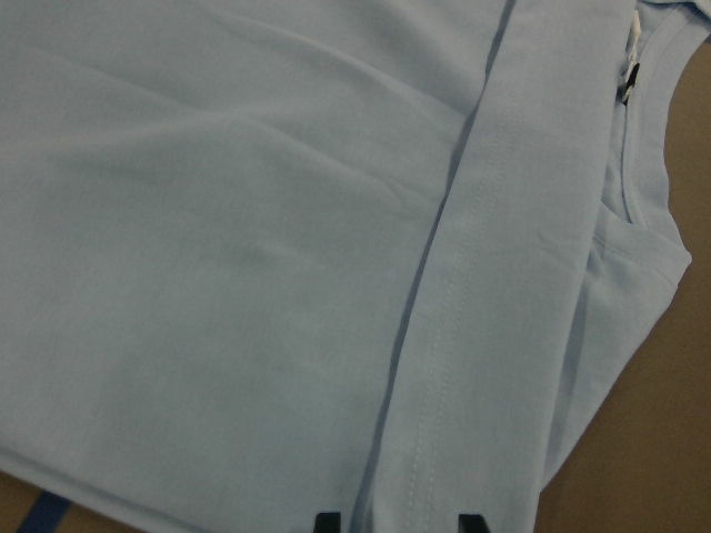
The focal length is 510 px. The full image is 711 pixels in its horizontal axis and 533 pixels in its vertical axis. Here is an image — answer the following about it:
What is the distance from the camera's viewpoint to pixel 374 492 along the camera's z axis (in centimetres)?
17.3

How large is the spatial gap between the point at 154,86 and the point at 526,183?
166 millimetres

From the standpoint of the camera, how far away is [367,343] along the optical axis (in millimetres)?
193

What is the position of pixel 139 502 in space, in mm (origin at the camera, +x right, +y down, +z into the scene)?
(-68, 75, 161)

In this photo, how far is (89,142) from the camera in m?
0.200

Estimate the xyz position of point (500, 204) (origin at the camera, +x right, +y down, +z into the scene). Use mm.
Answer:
(63, -26, 225)

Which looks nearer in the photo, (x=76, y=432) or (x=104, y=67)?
(x=76, y=432)

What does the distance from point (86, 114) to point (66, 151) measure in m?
0.018

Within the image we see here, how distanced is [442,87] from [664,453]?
7.14 inches

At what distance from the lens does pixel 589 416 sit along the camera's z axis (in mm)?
199

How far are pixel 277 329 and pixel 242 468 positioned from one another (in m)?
0.048

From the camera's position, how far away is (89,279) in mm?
182

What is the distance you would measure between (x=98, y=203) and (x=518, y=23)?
0.721ft

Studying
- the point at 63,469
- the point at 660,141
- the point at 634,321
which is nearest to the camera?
the point at 63,469

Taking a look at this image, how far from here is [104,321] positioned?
178 mm

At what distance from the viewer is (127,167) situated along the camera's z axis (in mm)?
199

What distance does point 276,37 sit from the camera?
23.4 centimetres

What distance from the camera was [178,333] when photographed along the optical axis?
181mm

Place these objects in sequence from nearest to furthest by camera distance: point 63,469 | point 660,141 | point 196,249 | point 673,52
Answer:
point 63,469 < point 196,249 < point 660,141 < point 673,52

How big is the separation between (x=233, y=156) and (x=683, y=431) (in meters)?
0.212

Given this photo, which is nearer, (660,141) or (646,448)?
(646,448)

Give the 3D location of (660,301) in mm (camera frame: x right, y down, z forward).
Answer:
(132, 16, 223)
